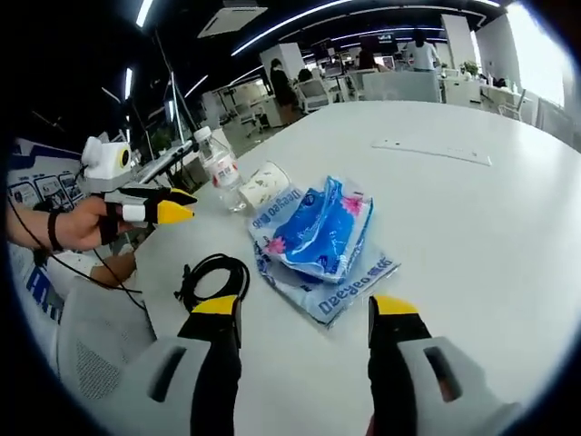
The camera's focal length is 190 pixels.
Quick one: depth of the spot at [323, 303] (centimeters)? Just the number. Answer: 16.1
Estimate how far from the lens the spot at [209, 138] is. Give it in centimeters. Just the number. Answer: 29.2
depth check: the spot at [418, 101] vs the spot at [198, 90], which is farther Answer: spot at [198, 90]
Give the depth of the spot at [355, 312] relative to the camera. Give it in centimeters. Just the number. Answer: 16.3
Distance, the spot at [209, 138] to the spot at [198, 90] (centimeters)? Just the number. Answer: 535.9
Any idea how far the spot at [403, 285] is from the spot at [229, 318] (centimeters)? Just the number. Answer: 16.8
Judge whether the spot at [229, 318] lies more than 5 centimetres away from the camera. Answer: Yes
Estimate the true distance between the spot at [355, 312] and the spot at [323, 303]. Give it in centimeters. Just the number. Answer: 3.5
